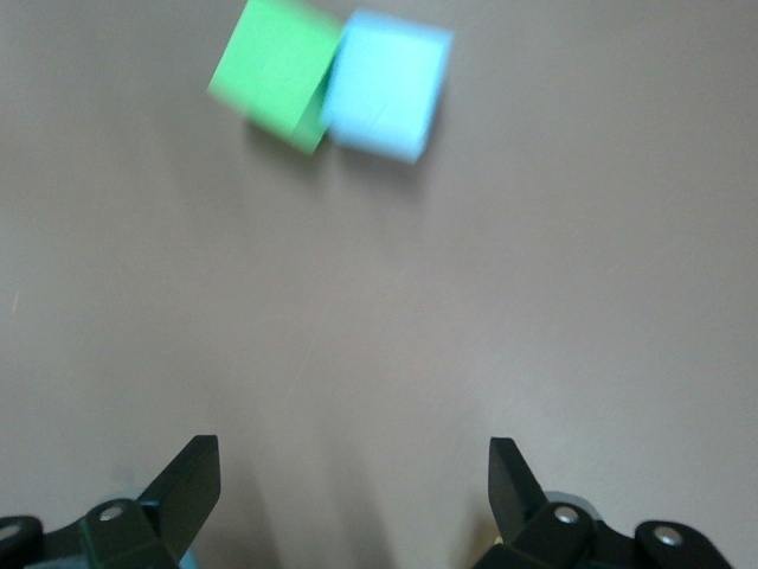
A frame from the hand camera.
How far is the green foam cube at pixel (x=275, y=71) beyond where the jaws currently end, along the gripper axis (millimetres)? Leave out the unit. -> 126
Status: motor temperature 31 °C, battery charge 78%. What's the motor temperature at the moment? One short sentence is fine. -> The motor temperature is 31 °C.
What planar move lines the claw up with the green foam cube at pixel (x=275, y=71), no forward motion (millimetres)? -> left by 54, up by 182
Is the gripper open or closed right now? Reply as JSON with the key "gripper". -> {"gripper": "open"}
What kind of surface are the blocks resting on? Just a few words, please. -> A smooth, plain grey surface
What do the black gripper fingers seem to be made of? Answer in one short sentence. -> They seem to be made of black plastic or metal, with metal screws.
